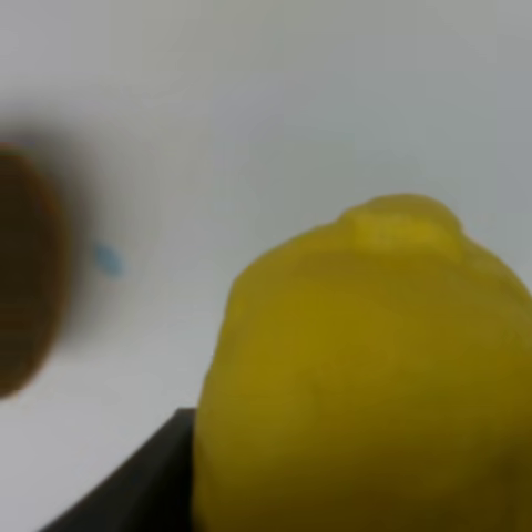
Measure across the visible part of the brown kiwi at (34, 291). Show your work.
Physical size ≈ 6.4 cm
Edge pixels: (34, 167), (34, 374)
Apparent size = 374 - 167 = 207 px
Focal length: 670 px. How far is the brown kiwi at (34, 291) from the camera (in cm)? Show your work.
Distance = focal length × physical size / apparent size = 670 × 6.4 / 207 = 20.7 cm
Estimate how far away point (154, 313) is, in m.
0.237
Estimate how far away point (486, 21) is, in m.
0.227
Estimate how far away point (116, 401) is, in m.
0.242
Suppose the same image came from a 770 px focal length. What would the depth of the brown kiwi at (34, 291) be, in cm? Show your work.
Distance = focal length × physical size / apparent size = 770 × 6.4 / 207 = 23.8 cm
